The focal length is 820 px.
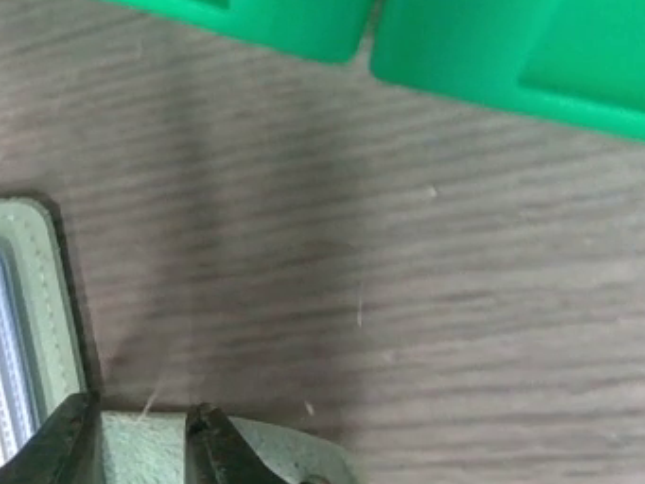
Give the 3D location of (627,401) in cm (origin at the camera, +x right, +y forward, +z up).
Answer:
(4.7, 13.9, -2.6)

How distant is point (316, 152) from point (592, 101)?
1.95 inches

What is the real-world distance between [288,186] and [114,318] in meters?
0.04

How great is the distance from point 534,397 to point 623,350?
15 mm

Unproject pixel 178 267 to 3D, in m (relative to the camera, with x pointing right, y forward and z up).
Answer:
(-0.025, 0.141, -0.004)

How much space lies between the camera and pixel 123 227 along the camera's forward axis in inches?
5.49

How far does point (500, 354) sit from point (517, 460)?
2.0 centimetres

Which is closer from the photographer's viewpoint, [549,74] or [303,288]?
[549,74]

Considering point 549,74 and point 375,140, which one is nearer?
point 549,74

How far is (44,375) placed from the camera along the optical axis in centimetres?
14.4

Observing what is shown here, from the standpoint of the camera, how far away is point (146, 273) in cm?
14.1

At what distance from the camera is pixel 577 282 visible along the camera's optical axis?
135mm

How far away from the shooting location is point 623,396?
139 millimetres

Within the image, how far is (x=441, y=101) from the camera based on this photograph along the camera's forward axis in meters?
0.13

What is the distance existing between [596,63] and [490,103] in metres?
0.01

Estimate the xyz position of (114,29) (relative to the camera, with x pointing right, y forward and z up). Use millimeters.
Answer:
(-33, 131, 34)

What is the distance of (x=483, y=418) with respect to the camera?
0.468 ft

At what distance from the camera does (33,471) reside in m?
0.10

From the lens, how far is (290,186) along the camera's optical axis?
0.14 m

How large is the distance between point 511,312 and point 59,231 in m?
0.08
